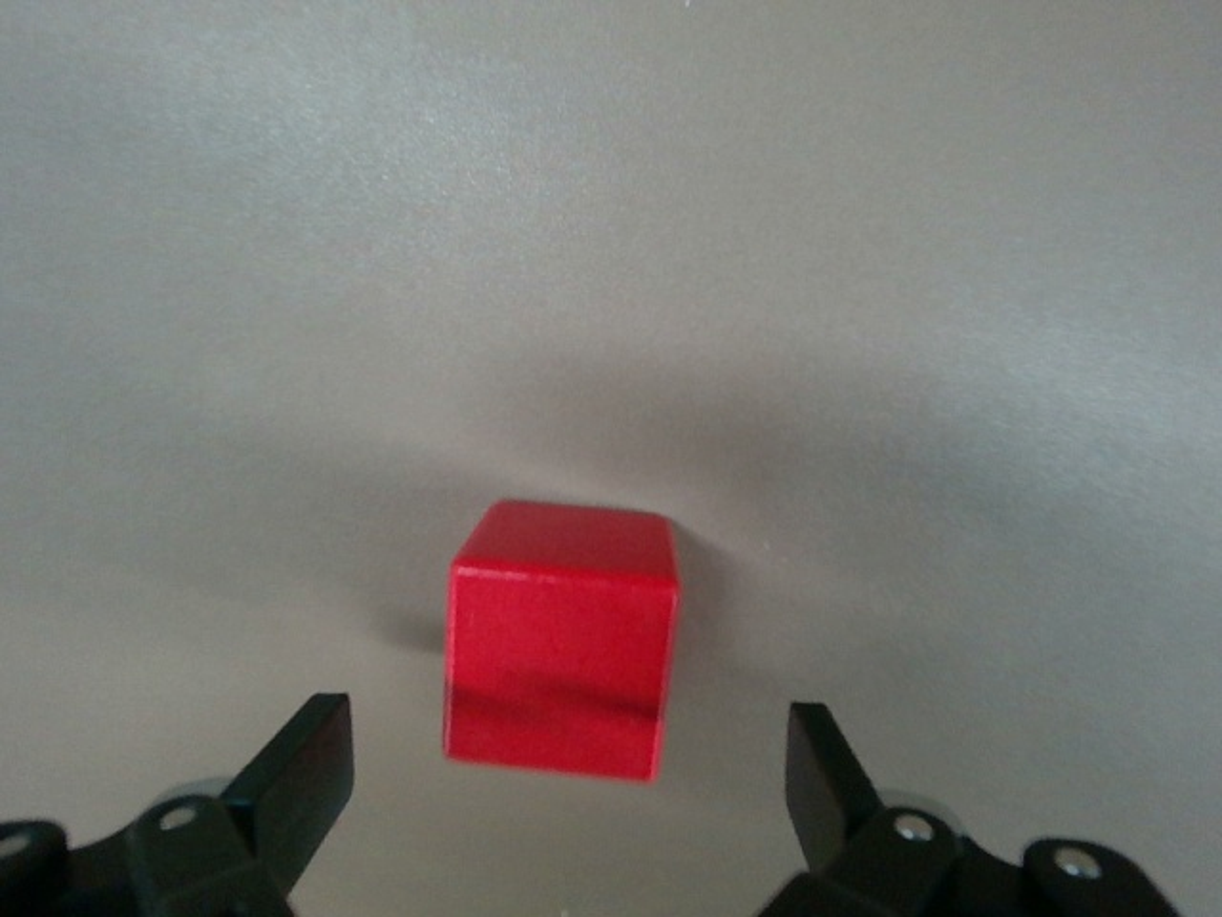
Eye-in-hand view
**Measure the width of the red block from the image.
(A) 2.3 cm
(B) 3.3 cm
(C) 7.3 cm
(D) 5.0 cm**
(D) 5.0 cm

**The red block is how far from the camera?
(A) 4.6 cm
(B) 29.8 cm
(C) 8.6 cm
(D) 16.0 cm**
(D) 16.0 cm

